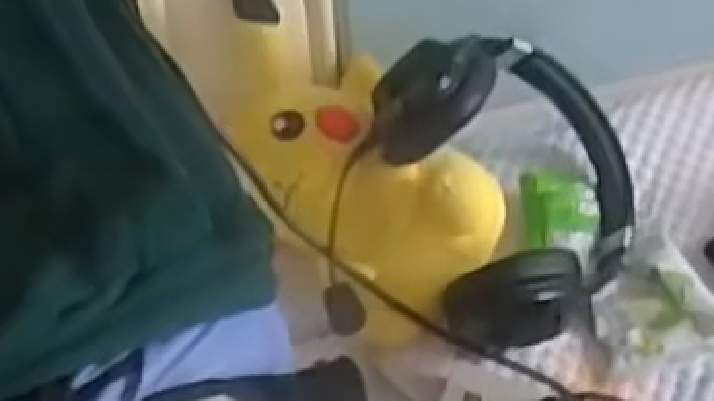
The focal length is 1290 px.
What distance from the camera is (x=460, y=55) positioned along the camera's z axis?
90.8 centimetres

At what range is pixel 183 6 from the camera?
37.07 inches

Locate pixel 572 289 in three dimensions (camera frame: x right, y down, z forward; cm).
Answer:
(15.5, 6.4, 92.5)

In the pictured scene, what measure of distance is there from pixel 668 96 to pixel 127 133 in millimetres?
596

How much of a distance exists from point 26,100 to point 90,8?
0.076m

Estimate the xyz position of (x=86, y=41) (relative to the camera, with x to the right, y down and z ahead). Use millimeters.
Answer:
(-154, -89, 747)

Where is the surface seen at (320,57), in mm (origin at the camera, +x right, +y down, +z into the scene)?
(-28, -109, 1008)

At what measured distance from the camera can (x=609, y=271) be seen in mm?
1005

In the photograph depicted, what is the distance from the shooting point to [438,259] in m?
0.911

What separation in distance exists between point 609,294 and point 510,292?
95 millimetres

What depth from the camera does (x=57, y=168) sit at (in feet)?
2.212

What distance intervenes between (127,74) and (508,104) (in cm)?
46.1

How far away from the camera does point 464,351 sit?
0.952m

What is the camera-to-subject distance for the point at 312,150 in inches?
36.52

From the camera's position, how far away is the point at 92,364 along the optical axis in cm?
65.6

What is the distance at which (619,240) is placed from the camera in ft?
3.309

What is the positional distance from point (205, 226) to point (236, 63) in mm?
301
